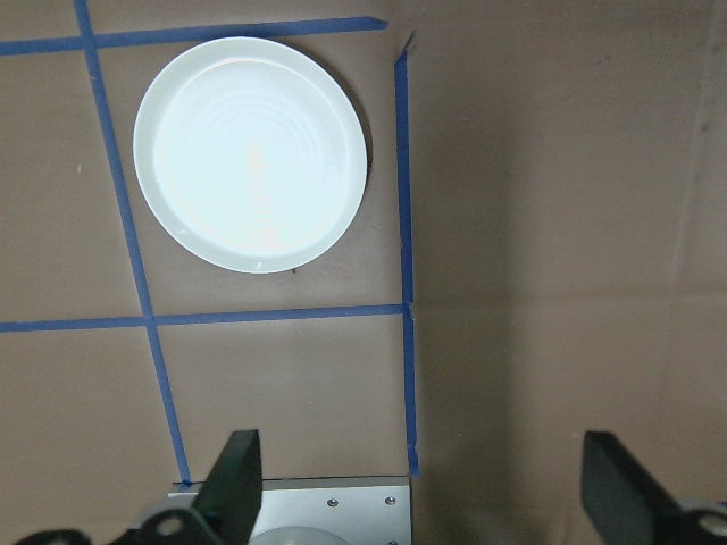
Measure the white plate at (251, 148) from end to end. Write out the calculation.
Actual size ≈ 18.7 cm
Endpoints: (250, 38), (250, 271)
Apparent size = 271 - 38 = 233 px
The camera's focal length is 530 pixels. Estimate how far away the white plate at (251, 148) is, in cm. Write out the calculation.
Depth = focal length * actual size / apparent size = 530 * 18.7 / 233 = 42.5 cm
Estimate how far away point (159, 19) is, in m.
0.397
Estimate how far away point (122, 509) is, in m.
0.563
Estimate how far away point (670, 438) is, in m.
0.520
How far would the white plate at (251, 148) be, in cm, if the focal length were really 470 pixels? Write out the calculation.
Depth = focal length * actual size / apparent size = 470 * 18.7 / 233 = 37.7 cm
